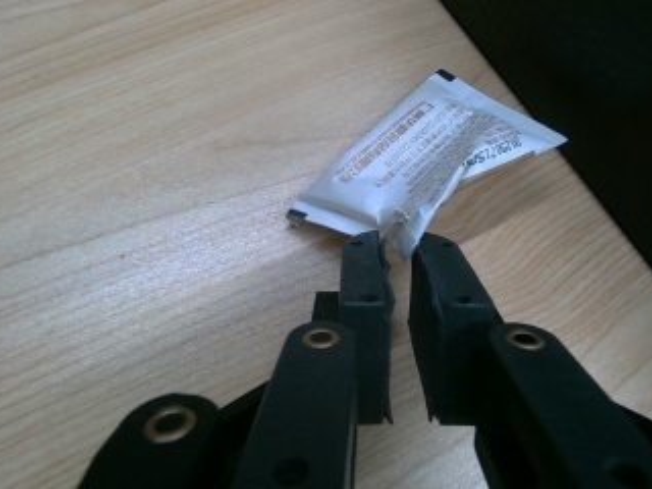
How far is the small white sachet at [424, 161] located from the counter at [104, 184]?
1. 5 cm 2. 2 cm 3. 3 cm 4. 8 cm
=> 4
i need the depth for the spot at [133, 298]
1. 6 cm 2. 22 cm 3. 11 cm
=> 3
The spot at [76, 341] or the spot at [341, 141]: which one is nearer the camera?
1. the spot at [341, 141] 2. the spot at [76, 341]
=> 2
Does the camera see the spot at [394, 37] from a shorter distance than the spot at [386, 131]?
1. No 2. Yes
=> 1
